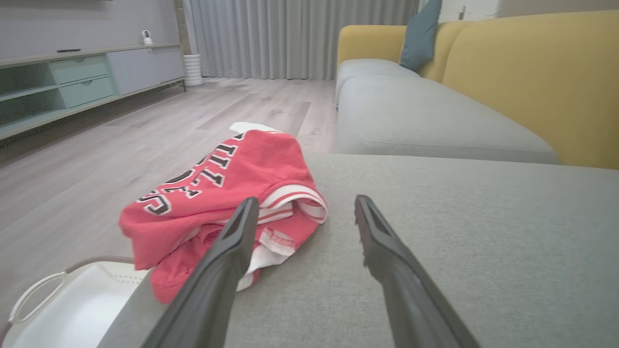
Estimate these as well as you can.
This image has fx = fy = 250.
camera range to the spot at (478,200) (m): 0.34
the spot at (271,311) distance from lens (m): 0.21
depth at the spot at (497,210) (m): 0.32
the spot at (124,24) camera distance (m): 2.32
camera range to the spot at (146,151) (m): 1.40
